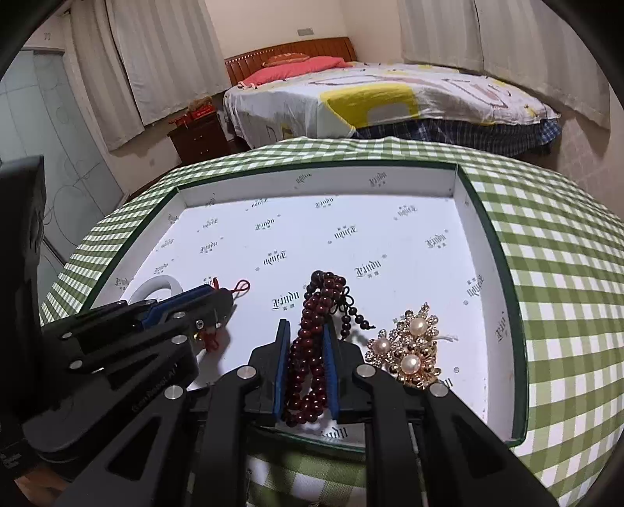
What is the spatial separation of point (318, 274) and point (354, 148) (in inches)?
11.75

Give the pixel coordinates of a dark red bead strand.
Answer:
[312,324]

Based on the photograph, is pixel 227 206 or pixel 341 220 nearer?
pixel 341 220

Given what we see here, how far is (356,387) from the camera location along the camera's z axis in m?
0.070

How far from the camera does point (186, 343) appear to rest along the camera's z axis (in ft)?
0.283

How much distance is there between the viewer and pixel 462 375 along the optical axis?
97 mm

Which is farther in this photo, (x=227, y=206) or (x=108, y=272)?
(x=227, y=206)

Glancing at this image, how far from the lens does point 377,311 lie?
13.7 centimetres

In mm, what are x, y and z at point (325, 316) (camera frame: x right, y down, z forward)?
(10, 23, 110)

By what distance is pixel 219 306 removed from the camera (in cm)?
14.6

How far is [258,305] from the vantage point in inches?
6.32

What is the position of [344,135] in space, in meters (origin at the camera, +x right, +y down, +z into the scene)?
(0.075, -0.243, 0.389)

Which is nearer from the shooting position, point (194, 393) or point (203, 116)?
point (194, 393)

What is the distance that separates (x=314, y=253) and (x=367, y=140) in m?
0.303

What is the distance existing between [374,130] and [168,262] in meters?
0.428

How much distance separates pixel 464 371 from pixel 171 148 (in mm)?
2634

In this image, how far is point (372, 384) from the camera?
2.64 inches

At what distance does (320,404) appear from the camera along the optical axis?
9.1cm
